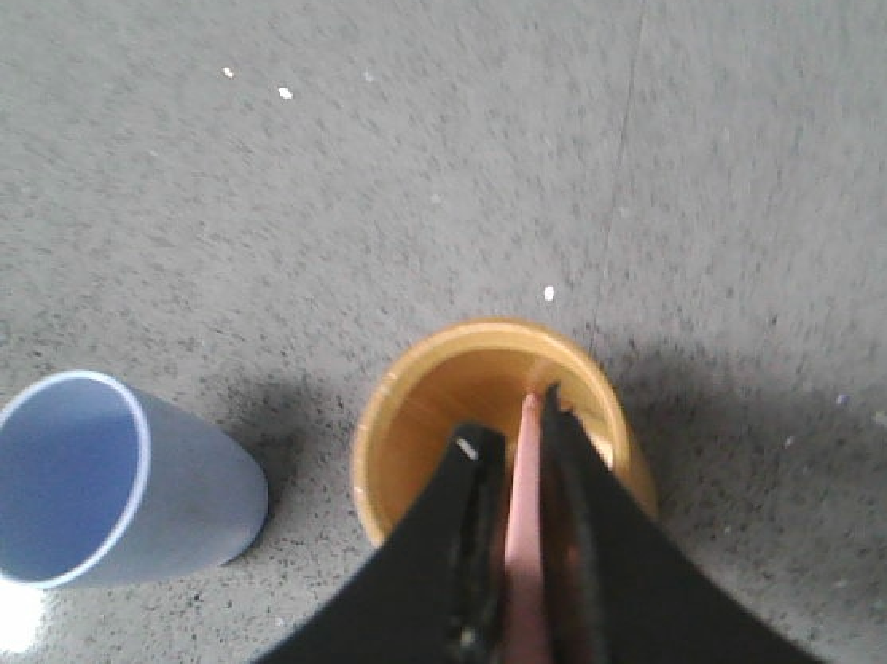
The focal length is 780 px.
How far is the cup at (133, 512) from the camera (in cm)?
29.7
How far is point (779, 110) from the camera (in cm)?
38.7
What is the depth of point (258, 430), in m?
0.392
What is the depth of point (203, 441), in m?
0.323
